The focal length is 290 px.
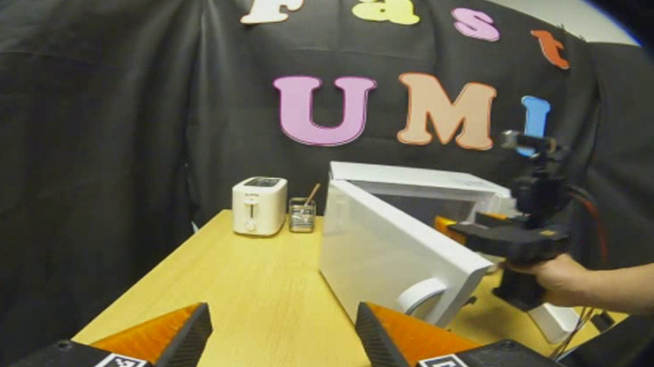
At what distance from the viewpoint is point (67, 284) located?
404 mm

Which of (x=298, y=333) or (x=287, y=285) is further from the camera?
(x=287, y=285)

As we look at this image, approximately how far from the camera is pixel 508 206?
0.481 m

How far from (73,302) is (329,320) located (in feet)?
2.013

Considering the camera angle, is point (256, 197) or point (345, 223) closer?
point (345, 223)

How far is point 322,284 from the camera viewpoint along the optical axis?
0.534 metres

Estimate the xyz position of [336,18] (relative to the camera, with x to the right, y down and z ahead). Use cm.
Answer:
(5.3, -62.4, 79.3)

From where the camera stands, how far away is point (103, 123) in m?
0.515

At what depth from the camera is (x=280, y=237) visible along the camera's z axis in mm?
761

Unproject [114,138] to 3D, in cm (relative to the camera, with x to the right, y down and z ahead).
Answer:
(-53.0, -14.3, 55.9)

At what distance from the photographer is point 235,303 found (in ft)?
1.428

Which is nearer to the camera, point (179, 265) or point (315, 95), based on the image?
point (179, 265)

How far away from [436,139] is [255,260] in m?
0.705

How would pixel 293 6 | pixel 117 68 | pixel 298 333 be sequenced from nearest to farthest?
pixel 298 333
pixel 117 68
pixel 293 6

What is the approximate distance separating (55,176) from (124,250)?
1.062 feet

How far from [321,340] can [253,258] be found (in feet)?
1.036

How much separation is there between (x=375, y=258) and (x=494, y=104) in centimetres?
82.7

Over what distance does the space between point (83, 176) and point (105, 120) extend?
17.0cm

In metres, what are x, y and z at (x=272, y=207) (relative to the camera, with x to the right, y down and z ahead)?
(-0.139, 0.070, 0.709)

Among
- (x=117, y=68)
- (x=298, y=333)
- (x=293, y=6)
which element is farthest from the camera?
(x=293, y=6)

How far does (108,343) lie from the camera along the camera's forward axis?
0.065 metres

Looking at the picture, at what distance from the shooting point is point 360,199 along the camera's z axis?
40.5 cm

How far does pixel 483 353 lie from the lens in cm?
6.9
